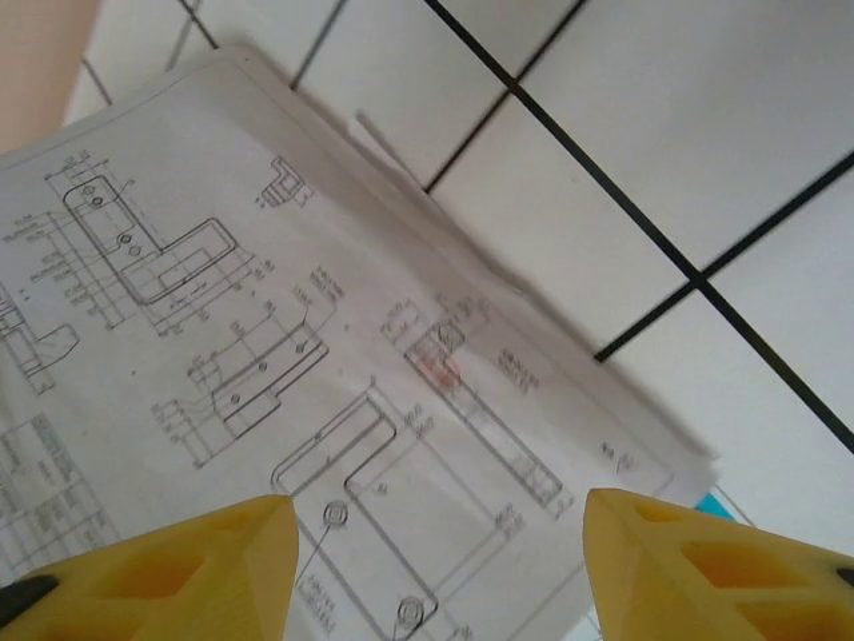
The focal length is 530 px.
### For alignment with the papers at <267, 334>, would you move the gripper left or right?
left

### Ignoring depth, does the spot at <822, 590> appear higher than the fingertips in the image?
no

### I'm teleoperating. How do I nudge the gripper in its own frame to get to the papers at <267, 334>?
left 0.070 metres / down 0.030 metres / forward 0.130 metres

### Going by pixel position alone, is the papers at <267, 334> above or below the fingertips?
above

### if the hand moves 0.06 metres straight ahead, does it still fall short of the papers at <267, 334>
yes

